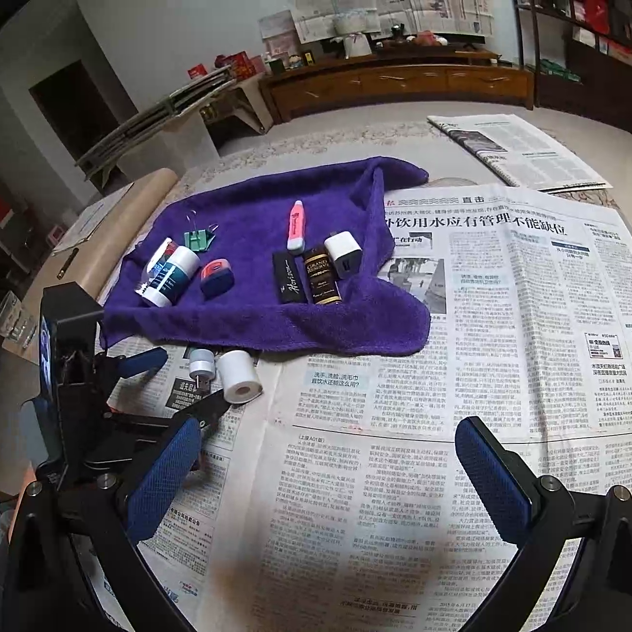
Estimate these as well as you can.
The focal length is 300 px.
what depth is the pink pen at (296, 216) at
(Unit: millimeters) 305 millimeters
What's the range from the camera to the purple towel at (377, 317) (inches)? 8.1 inches
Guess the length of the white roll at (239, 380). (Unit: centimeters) 4.1 centimeters
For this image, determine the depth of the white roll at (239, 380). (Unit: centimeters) 20.7 centimeters
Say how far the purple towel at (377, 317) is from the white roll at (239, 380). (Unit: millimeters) 108 millimeters
